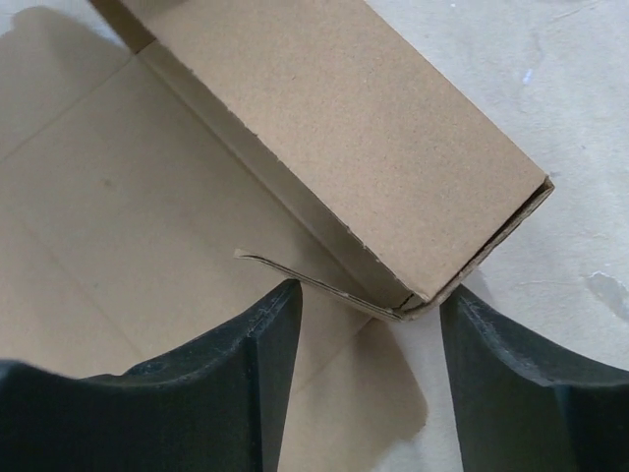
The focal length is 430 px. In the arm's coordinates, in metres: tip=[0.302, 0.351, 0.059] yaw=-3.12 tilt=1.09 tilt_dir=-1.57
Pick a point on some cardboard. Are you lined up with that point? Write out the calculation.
Cardboard: pixel (390, 166)
Going straight down, the gripper lands at: (369, 286)
Gap right in the picture ≈ 0.004 m
Gap up in the picture ≈ 0.027 m
Picture right, in the arm's axes = (cos(yaw), sin(yaw)) = (cos(-3.12), sin(-3.12)) = (-1.000, -0.022)
Picture up, in the arm's axes = (-sin(yaw), cos(yaw)) = (0.022, -1.000)
Move = gap right · picture right + gap up · picture up = 0.004 · (-1.000, -0.022) + 0.027 · (0.022, -1.000) = (-0.003, -0.027) m
New position = tip + move = (0.302, 0.351) + (-0.003, -0.027) = (0.299, 0.324) m
Distance to move = √((-0.003)² + (-0.027)²) = 0.027 m
Lined up (within 0.02 m)? 0.027 ≥ 0.02, so no
